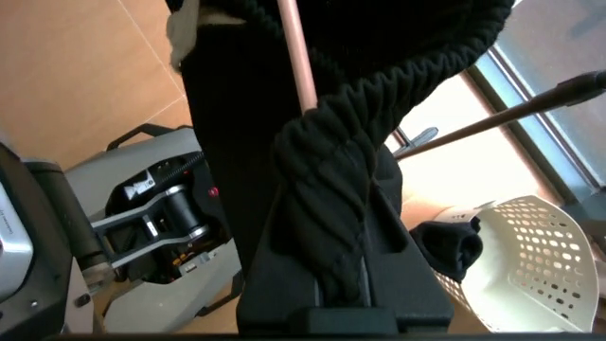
Q: depth of the surface at [80, 214]
Measure in m. Answer in a sentence.
A: It's about 0.407 meters away.
Q: depth of the surface at [536, 146]
Measure in m. Answer in a sentence.
A: It's about 1.045 meters away.
Q: depth of the surface at [579, 134]
Measure in m. Answer in a sentence.
A: It's about 1.031 meters away.
Q: depth of the surface at [50, 249]
Measure in m. Answer in a sentence.
A: It's about 0.302 meters away.
Q: depth of the surface at [531, 212]
Measure in m. Answer in a sentence.
A: It's about 0.896 meters away.
Q: depth of the surface at [17, 97]
Measure in m. Answer in a sentence.
A: It's about 1.120 meters away.
Q: How far away does the surface at [441, 191] sit from the point where this was shot, in m? Answer in a sentence.
A: The surface at [441, 191] sits about 1.072 meters away.
